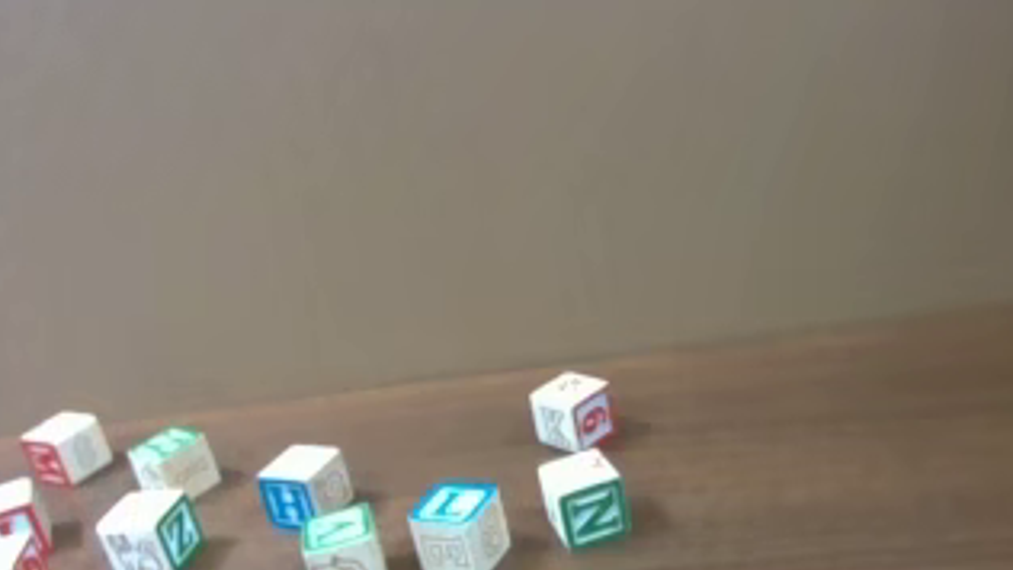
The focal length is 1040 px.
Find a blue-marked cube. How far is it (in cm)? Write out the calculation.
Pixel: (306, 481)
Opposite edges: (265, 502), (345, 462)
Size in pixels = sqrt((345 - 265)^2 + (502 - 462)^2) = 89 px
Actual size ≈ 4.2 cm
Depth = focal length * actual size / size in pixels = 1040 * 4.2 / 89 = 49.1 cm
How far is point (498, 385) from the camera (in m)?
0.623
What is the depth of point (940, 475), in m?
0.465
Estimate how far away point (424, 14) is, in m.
0.557
